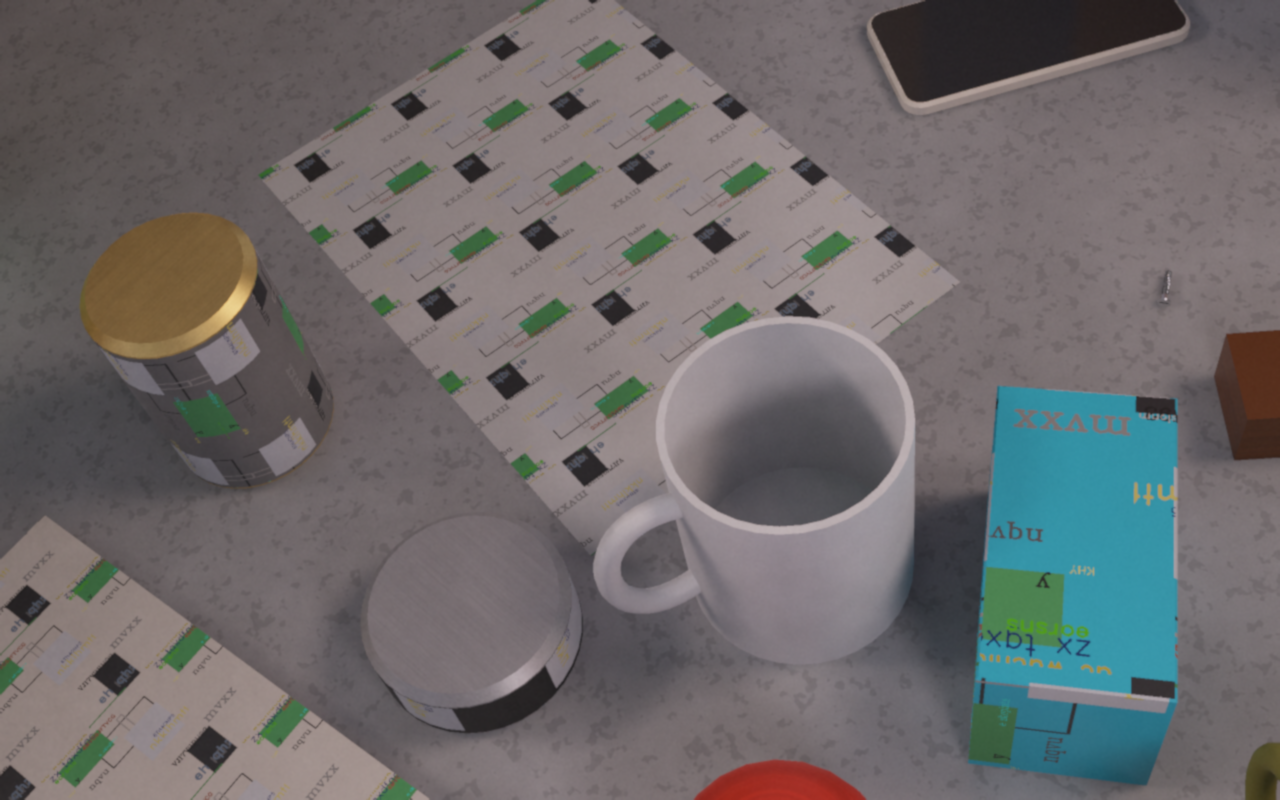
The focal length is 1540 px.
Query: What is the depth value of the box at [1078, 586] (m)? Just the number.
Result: 0.523
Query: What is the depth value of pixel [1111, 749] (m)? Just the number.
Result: 0.539
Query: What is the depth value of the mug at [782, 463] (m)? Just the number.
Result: 0.649
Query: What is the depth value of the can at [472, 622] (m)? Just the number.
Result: 0.599
